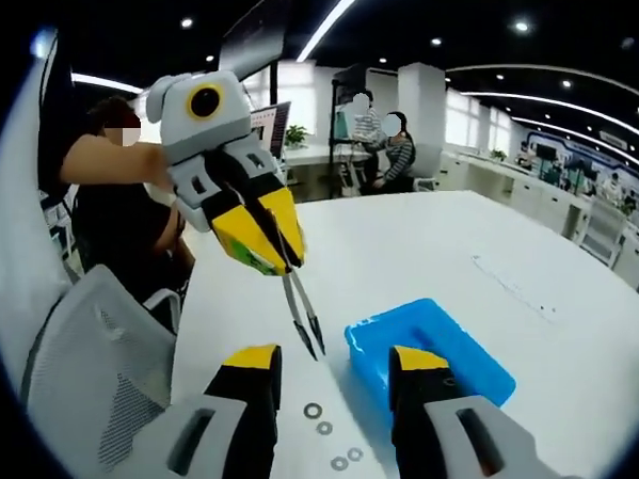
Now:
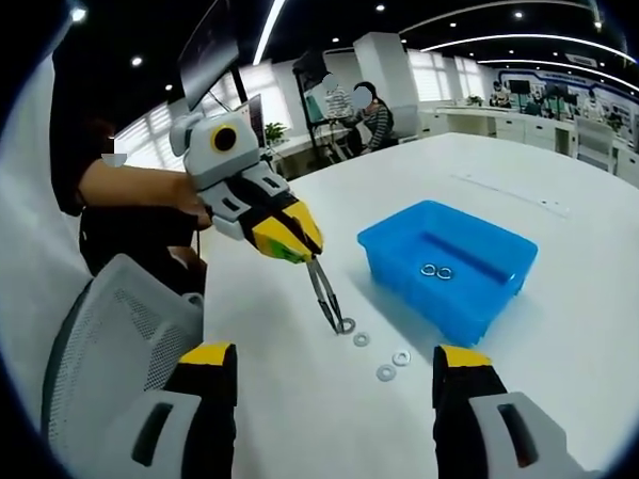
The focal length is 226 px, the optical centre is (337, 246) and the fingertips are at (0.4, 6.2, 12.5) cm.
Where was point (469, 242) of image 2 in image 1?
[455, 356]
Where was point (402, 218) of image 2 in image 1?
[397, 316]
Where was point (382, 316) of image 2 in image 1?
[349, 411]
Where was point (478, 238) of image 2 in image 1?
[465, 357]
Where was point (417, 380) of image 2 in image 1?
[366, 474]
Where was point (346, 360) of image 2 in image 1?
[305, 444]
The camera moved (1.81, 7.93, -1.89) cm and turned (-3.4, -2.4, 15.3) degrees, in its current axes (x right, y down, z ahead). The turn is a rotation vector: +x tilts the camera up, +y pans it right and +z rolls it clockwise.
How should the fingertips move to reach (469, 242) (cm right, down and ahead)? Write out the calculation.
Same point in image 1: (455, 356)
Lens distortion: too large to triangulate
Estimated depth ≈ 24.0 cm
Right of the camera ≈ 16.1 cm
Down from the camera ≈ -0.5 cm
Offset = (right, down, depth) − fingertips = (16.1, -0.5, 24.0) − (0.4, 6.2, 12.5) = (15.7, -6.7, 11.5) cm
Is that point where the fingertips would close? no
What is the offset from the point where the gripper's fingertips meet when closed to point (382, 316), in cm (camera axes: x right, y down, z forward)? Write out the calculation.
Same point in image 1: (349, 411)
Lens distortion: too large to triangulate
Estimated depth ≈ 21.6 cm
Right of the camera ≈ 4.6 cm
Down from the camera ≈ 7.0 cm
Offset = (right, down, depth) − fingertips = (4.6, 7.0, 21.6) − (0.4, 6.2, 12.5) = (4.2, 0.8, 9.1) cm
Is that point where the fingertips would close? no
